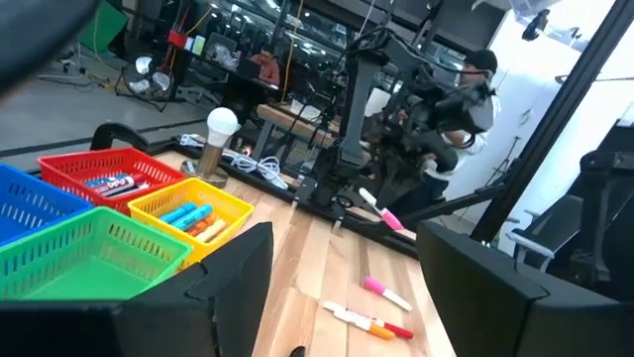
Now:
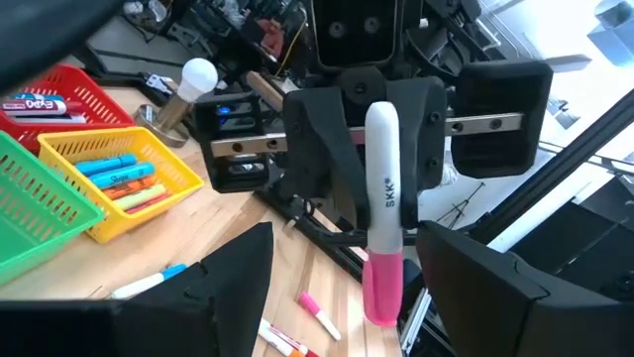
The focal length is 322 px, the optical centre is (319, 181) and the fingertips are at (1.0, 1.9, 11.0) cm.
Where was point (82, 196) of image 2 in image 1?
[172, 238]
